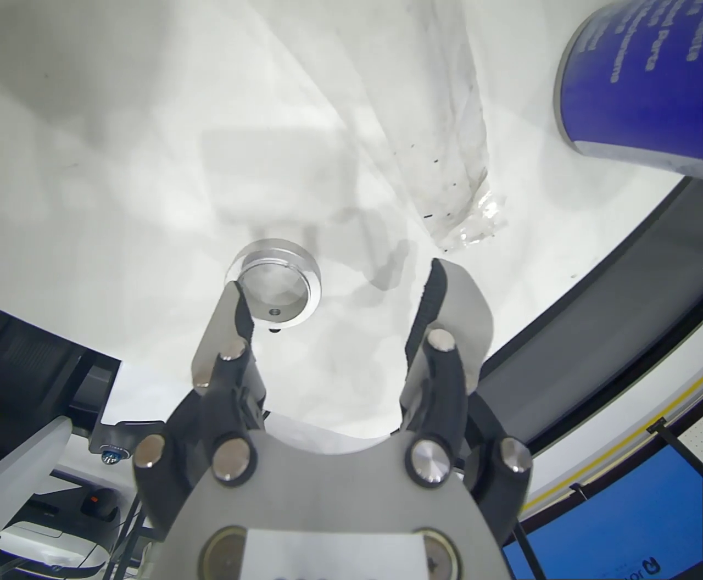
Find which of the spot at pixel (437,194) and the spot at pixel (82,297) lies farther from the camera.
The spot at pixel (82,297)
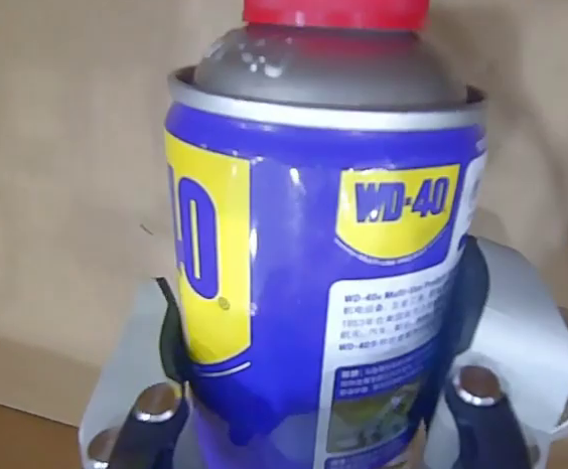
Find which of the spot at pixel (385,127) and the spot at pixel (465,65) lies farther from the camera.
The spot at pixel (465,65)
